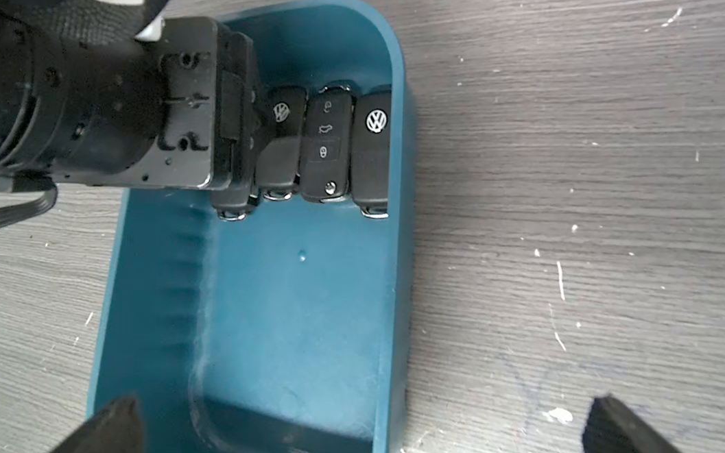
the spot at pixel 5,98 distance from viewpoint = 13.0 centimeters
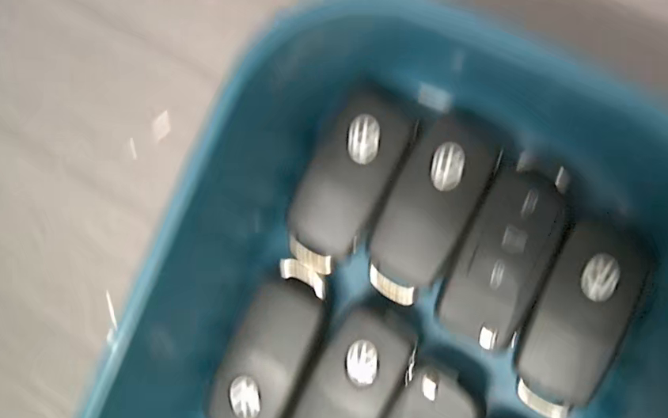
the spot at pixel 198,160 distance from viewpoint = 17.8 centimeters
